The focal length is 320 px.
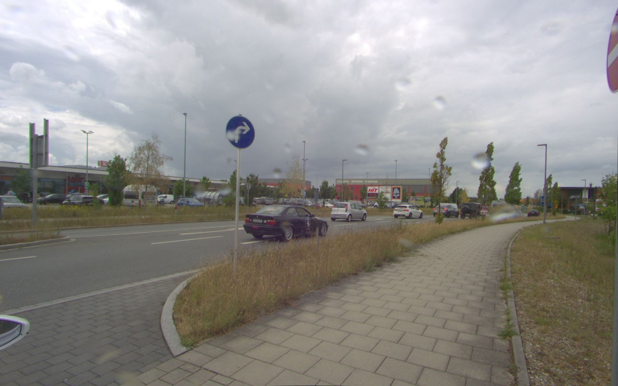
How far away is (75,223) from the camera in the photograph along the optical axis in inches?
592

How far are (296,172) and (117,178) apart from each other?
768 inches

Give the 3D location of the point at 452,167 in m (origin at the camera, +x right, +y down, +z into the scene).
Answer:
(9.18, -1.95, 20.29)

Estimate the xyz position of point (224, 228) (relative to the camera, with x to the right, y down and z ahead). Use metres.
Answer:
(-4.22, 1.43, 15.67)

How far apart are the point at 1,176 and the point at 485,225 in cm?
7325

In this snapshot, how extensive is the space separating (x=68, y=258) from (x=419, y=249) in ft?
32.5

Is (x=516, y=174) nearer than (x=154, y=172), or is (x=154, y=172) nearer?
(x=154, y=172)

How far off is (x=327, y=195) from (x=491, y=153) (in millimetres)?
28295

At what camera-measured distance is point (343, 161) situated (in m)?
44.6

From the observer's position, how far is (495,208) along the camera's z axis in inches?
1799

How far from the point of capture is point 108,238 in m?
10.9

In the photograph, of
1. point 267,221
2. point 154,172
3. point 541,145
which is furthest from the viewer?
point 541,145

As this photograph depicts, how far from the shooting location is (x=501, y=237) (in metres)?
15.2

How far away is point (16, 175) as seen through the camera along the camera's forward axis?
5191 centimetres

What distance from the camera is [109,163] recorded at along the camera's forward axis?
93.7 ft

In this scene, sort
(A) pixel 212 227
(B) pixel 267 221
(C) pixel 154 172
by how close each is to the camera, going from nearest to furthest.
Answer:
(B) pixel 267 221
(A) pixel 212 227
(C) pixel 154 172

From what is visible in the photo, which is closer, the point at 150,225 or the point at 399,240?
the point at 399,240

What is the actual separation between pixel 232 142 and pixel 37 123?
15.2 m

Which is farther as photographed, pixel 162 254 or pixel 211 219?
pixel 211 219

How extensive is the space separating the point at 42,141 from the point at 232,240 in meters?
10.9

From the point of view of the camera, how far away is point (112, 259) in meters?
7.75

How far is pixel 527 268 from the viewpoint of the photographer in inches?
287

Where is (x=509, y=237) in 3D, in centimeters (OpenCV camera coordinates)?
(982, 180, 1550)
